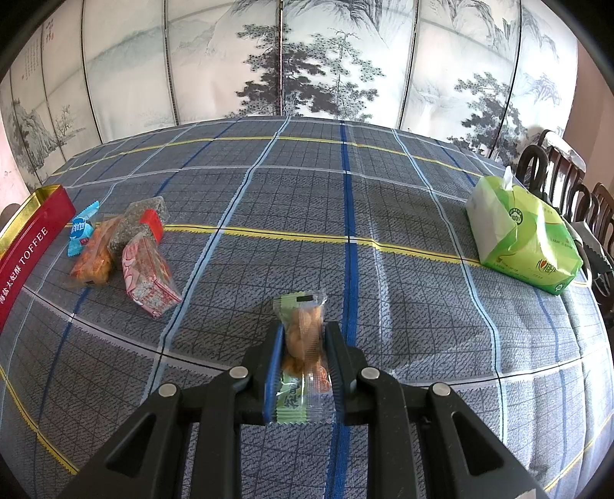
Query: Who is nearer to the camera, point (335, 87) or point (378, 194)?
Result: point (378, 194)
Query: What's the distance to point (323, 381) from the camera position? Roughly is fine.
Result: 93mm
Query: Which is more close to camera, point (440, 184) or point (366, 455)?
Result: point (366, 455)
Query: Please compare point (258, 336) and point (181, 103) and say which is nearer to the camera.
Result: point (258, 336)
